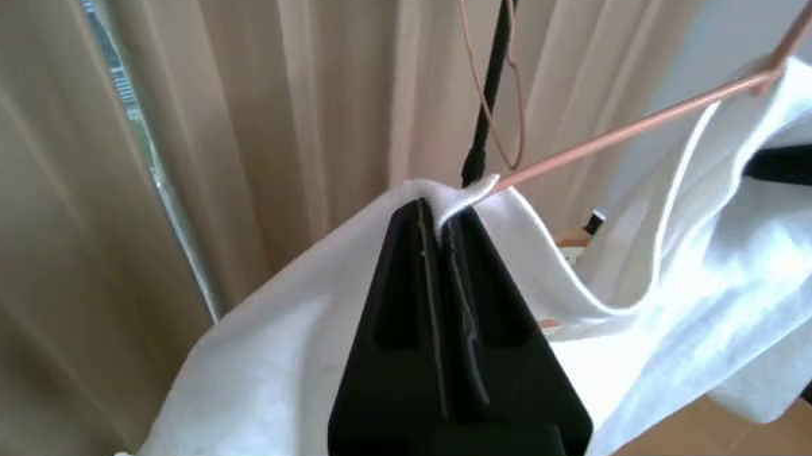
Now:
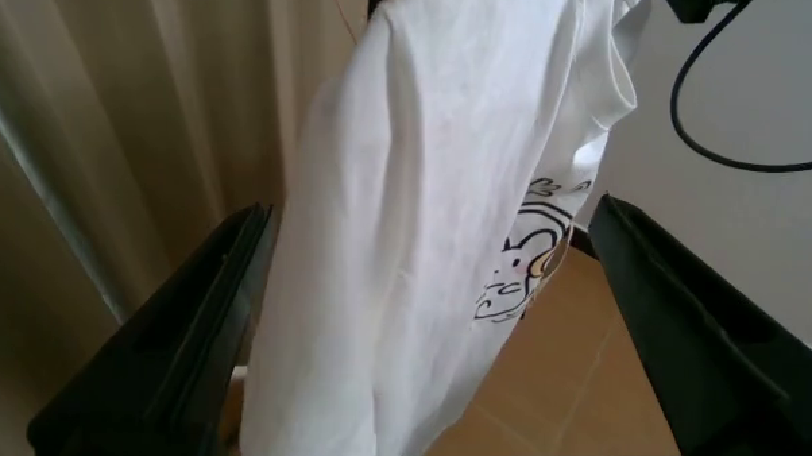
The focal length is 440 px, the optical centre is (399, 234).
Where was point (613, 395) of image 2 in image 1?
out of view
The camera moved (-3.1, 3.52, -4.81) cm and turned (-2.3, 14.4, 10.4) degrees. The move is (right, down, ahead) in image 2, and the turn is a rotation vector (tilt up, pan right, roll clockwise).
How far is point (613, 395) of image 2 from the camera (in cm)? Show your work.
Match in image 1: out of view, so can't triangulate
Depth by eye ≈ 136.0 cm
